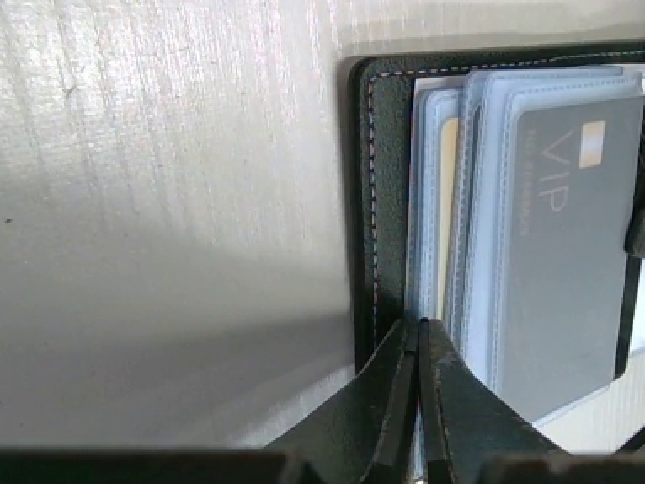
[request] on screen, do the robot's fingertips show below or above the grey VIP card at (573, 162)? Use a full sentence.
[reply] In the picture, the robot's fingertips are below the grey VIP card at (573, 162).
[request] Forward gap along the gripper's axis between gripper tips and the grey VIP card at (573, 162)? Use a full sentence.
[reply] The axial distance from the jaws to the grey VIP card at (573, 162) is 0.031 m.
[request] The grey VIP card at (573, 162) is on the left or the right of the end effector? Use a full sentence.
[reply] The lateral correction needed for the grey VIP card at (573, 162) is to the right.
